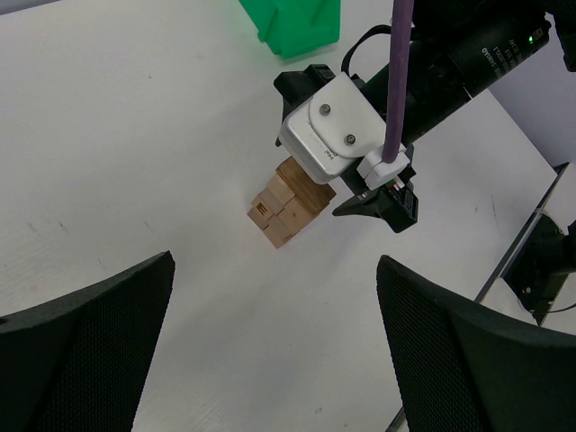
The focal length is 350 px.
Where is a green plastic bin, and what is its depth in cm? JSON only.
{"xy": [284, 29], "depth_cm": 51.2}
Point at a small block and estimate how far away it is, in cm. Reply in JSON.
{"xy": [255, 215], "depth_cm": 44.6}
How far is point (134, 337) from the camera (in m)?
0.113
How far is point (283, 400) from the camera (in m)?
0.407
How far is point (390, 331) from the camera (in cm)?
12.8
